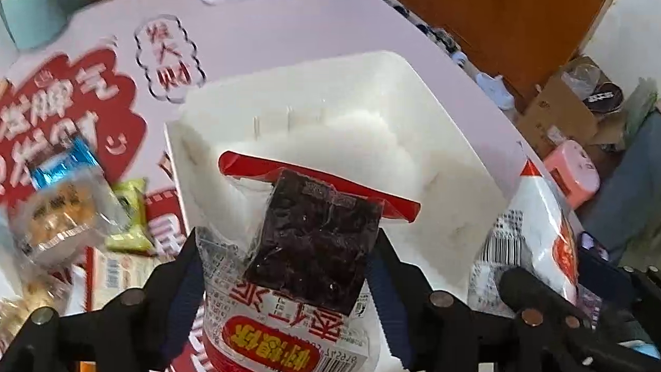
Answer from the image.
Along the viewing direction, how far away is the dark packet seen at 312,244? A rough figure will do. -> 4 in
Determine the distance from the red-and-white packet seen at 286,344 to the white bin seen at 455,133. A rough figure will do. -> 10 in
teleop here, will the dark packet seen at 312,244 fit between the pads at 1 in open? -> no
